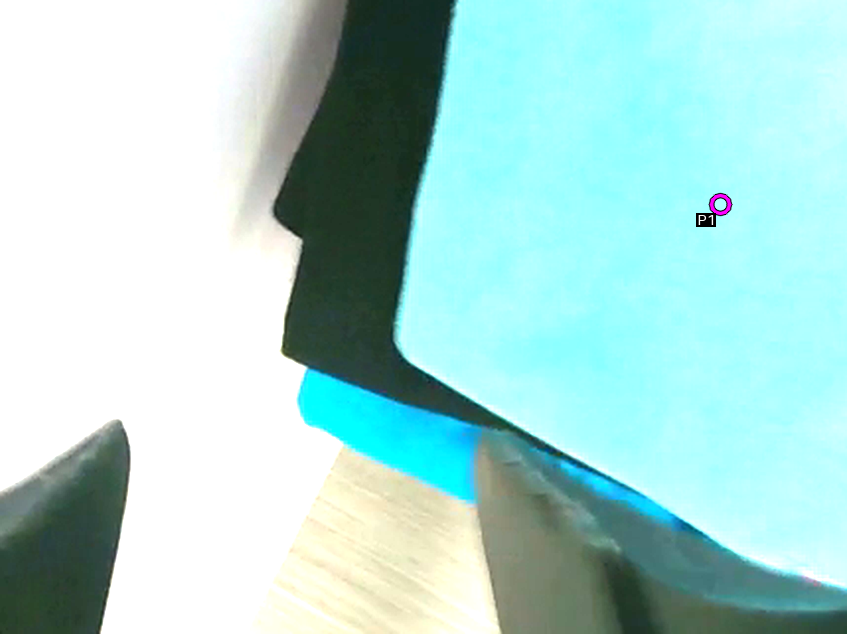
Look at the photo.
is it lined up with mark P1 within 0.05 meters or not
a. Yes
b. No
b.
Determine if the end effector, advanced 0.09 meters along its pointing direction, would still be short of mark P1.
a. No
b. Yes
a.
